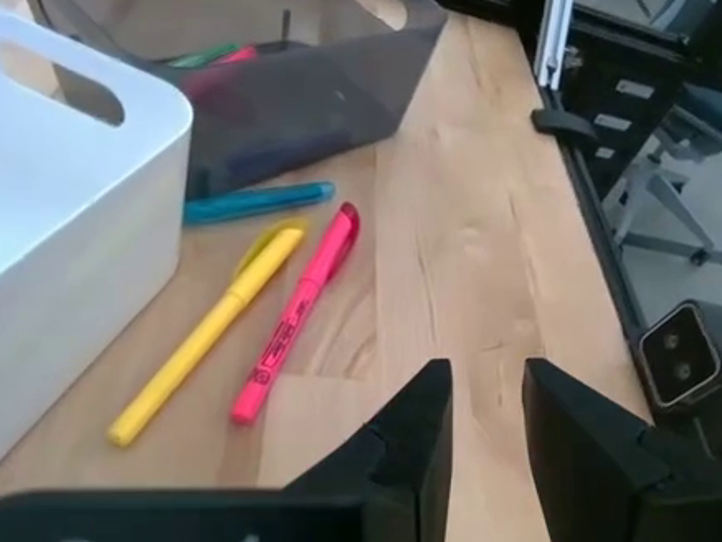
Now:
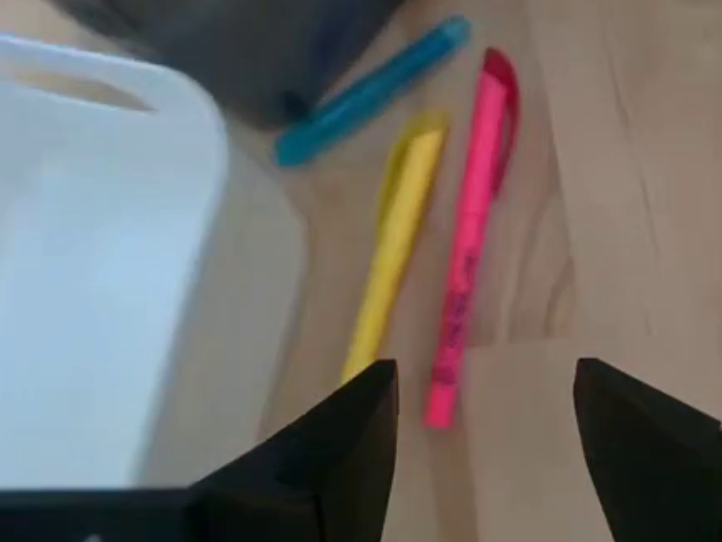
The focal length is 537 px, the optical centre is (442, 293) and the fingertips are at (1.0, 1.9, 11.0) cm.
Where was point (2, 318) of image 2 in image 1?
out of view
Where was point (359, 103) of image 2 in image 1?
[248, 203]
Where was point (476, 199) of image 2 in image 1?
[317, 272]
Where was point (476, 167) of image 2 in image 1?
[322, 256]
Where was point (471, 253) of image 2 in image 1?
[305, 303]
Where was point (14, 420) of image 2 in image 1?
out of view
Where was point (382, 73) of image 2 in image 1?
[269, 193]
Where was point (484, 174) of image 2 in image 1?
[327, 261]
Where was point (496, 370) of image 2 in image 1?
[301, 393]
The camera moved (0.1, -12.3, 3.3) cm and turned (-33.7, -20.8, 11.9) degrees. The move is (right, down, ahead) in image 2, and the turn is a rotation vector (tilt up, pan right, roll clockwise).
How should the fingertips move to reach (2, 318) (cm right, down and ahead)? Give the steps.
Match in image 1: out of view, so can't triangulate
Depth ≈ 21.5 cm
Right of the camera ≈ -17.9 cm
Down from the camera ≈ 1.0 cm
Offset = (right, down, depth) - fingertips = (-17.9, 1.0, 21.5) - (1.0, 1.9, 11.0) = (-18.9, -0.9, 10.5) cm
Would closing now pinch that exact spot? no
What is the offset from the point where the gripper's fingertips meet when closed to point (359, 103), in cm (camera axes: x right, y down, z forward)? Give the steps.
Match in image 1: (248, 203)
Lens distortion: small
Without the rotation = (248, 203) rotated by (33.7, 20.8, -11.9) degrees = (373, -147)
Parallax in y = -147 - 103 = -250 px
Pixels from centre = -147 - 293 = -440 px
Depth = (focal length × move down - pixels from centre × move ahead) / parallax = (537 × (-12.3) - (-440) × 3.3) / (-250) = (-6605.1 - (-1452)) / (-250) = -5153.1 / (-250) = 20.6 cm
Right of the camera = (x - centre x) × depth / focal length = (359 - 442) × 20.6 / 537 = -3.2 cm
Down from the camera = (y - centre y) × depth / focal length = (103 - 293) × 20.6 / 537 = -7.3 cm
Offset = (right, down, depth) - fingertips = (-3.2, -7.3, 20.6) - (1.0, 1.9, 11.0) = (-4.2, -9.2, 9.6) cm
Would closing now pinch that exact spot? no
